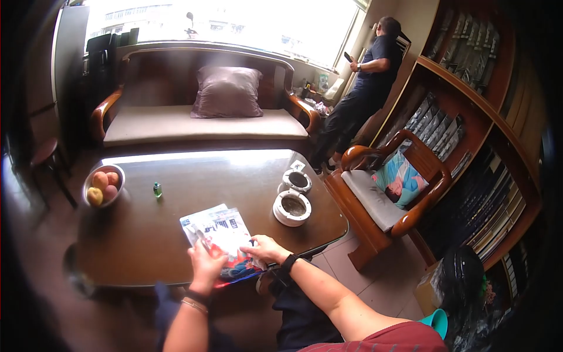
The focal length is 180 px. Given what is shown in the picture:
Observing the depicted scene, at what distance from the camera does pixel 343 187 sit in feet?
4.028

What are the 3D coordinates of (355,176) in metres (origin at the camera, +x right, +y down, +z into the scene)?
(0.555, 0.046, 1.231)

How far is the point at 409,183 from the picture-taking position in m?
1.149

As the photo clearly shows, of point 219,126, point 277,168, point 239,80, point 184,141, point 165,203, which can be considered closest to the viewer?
point 165,203

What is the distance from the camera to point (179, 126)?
106.9 cm

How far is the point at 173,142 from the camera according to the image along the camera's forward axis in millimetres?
1025

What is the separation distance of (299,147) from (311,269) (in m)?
1.079

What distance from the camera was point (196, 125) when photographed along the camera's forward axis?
3.669 ft

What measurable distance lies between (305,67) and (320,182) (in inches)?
61.60

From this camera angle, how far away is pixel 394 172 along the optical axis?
4.087ft

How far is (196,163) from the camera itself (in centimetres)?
74.9

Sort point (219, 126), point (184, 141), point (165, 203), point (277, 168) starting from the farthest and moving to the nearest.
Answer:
point (219, 126)
point (184, 141)
point (277, 168)
point (165, 203)

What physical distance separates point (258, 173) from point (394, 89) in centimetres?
174.8

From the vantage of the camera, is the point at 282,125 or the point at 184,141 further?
the point at 282,125

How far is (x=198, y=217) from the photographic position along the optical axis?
1.727 feet

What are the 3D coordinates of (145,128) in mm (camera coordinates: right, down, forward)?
(-921, -287, 966)

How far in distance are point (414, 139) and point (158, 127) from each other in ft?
6.911

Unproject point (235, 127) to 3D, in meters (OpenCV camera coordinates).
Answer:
(-0.300, -0.292, 1.195)

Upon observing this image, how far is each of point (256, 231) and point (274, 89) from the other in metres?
1.523

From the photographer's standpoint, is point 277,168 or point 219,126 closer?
point 277,168

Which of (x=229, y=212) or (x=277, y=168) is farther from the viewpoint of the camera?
(x=277, y=168)

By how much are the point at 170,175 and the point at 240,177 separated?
0.302m

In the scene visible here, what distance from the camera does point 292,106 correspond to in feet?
5.524
